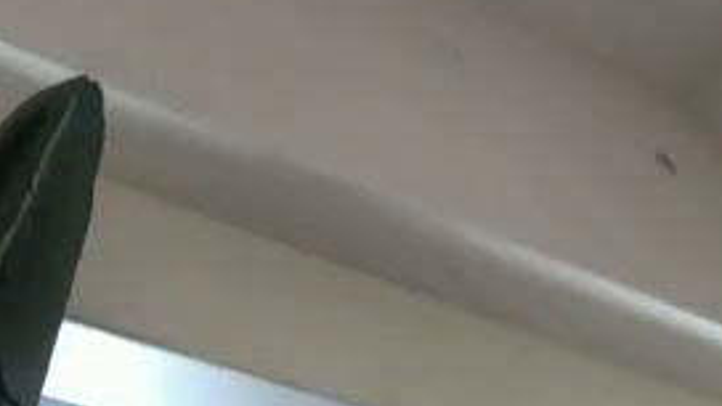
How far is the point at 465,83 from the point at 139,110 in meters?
0.095

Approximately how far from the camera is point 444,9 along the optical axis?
0.249 meters

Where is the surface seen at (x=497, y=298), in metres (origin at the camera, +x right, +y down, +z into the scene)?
(0.026, 0.018, 0.167)

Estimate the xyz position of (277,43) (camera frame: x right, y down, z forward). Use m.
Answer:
(-0.017, -0.033, 0.179)

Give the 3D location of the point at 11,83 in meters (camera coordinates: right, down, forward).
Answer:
(-0.055, -0.019, 0.135)

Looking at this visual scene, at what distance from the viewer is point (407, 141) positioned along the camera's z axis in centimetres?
17.4

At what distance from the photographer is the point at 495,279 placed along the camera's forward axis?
16.5cm

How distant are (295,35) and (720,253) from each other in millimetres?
113

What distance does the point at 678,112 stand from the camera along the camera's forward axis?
0.915 ft

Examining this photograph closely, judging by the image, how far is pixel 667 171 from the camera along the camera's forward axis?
0.765 ft

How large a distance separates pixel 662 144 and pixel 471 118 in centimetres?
7.8

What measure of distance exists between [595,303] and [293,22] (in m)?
0.088

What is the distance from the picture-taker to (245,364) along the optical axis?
0.130 metres

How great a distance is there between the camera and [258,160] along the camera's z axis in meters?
0.148

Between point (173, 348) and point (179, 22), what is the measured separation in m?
0.068

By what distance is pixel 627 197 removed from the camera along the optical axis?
20.6 centimetres

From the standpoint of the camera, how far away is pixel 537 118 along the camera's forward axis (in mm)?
217

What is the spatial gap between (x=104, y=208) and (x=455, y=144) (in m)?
0.076
